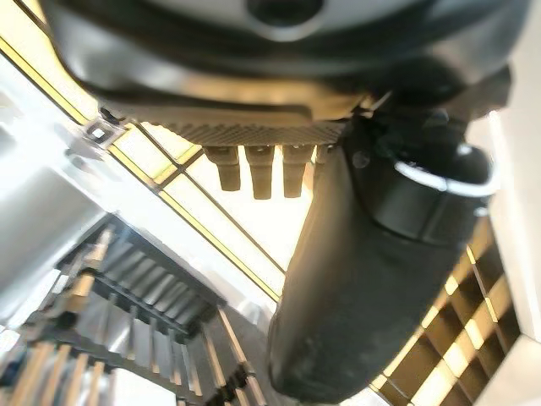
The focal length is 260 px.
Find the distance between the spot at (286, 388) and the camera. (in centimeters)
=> 9.2 centimeters
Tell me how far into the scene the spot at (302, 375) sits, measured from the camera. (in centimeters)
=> 8.4 centimeters
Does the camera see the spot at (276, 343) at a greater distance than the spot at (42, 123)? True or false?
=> false
